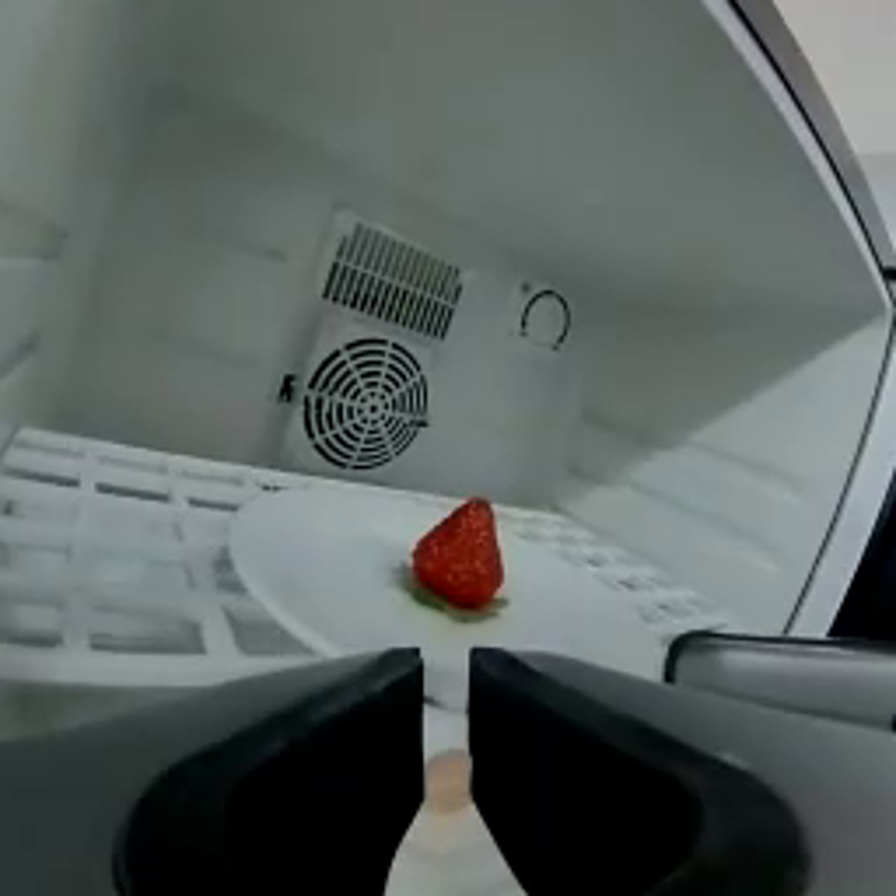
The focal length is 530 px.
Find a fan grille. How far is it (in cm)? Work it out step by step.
Pixel: (365, 390)
Endpoints: (302, 404), (425, 404)
Size in pixels = 425 - 302 = 123 px
True size ≈ 7.5 cm
Depth = focal length × true size / size in pixels = 530 × 7.5 / 123 = 32.3 cm
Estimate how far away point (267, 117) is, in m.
0.239
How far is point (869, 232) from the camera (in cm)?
19.3
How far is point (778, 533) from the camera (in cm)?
26.9
